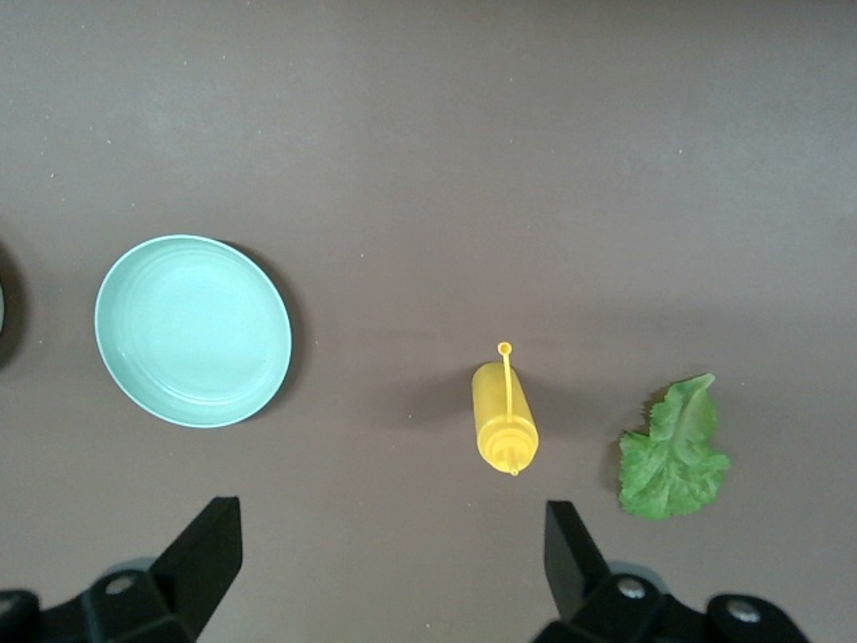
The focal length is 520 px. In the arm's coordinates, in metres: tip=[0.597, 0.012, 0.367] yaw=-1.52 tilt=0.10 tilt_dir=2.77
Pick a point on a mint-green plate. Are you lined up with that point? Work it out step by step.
Mint-green plate: pixel (192, 322)
Going straight down, the gripper lands at: (431, 309)
Error right in the picture: about -0.247 m
Error up in the picture: about -0.012 m
Picture right, in the arm's axes = (cos(yaw), sin(yaw)) = (cos(-1.52), sin(-1.52)) = (0.051, -0.999)
Picture up, in the arm's axes = (-sin(yaw), cos(yaw)) = (0.999, 0.051)
Move = error right * picture right + error up * picture up = -0.247 * (0.051, -0.999) + (-0.012) * (0.999, 0.051) = (-0.025, 0.246) m
Target = tip + move = (0.597, 0.012) + (-0.025, 0.246) = (0.572, 0.258) m
Length of the move = sqrt((-0.025)^2 + 0.246^2) = 0.247 m
Lined up (within 0.02 m)? 0.247 >= 0.02, so no
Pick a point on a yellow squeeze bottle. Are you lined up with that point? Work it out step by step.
Yellow squeeze bottle: pixel (506, 436)
Going straight down, the gripper lands at: (431, 309)
Error right in the picture: about 0.059 m
Error up in the picture: about -0.071 m
Picture right, in the arm's axes = (cos(yaw), sin(yaw)) = (cos(-1.52), sin(-1.52)) = (0.051, -0.999)
Picture up, in the arm's axes = (-sin(yaw), cos(yaw)) = (0.999, 0.051)
Move = error right * picture right + error up * picture up = 0.059 * (0.051, -0.999) + (-0.071) * (0.999, 0.051) = (-0.068, -0.063) m
Target = tip + move = (0.597, 0.012) + (-0.068, -0.063) = (0.529, -0.051) m
Length of the move = sqrt((-0.068)^2 + (-0.063)^2) = 0.093 m
Lined up (within 0.02 m)? 0.093 >= 0.02, so no
